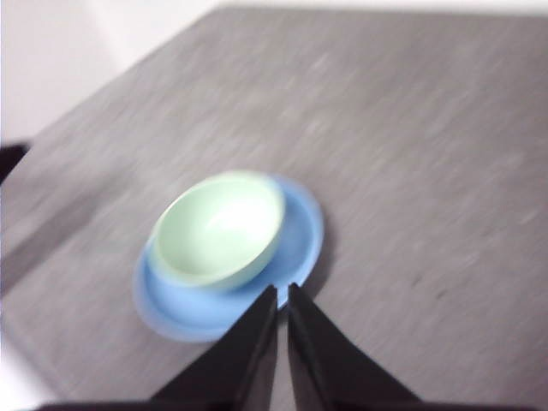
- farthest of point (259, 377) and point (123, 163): point (123, 163)
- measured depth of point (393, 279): 36 cm
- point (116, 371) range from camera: 37 cm
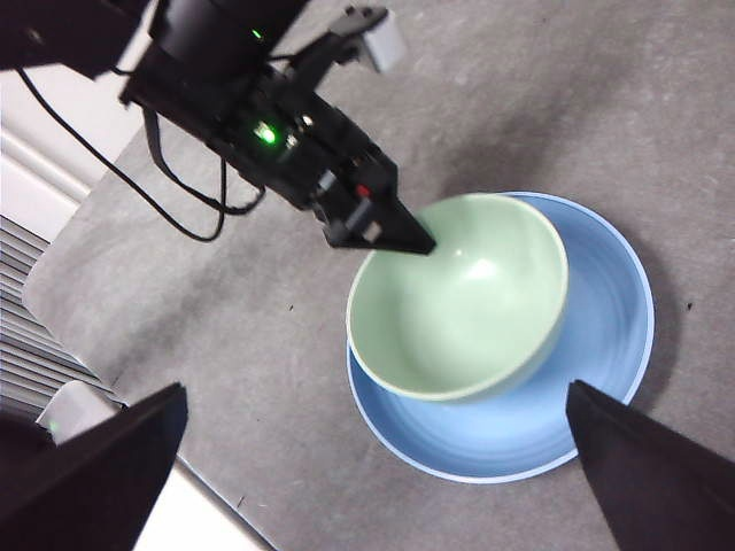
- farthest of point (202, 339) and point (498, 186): point (202, 339)
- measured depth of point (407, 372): 33 cm
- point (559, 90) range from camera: 43 cm
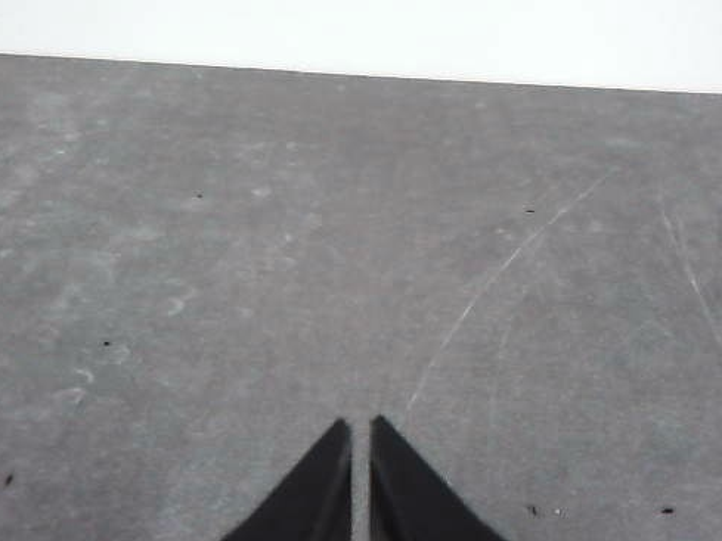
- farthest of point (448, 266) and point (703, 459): point (448, 266)
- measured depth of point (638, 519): 25 cm
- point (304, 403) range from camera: 29 cm
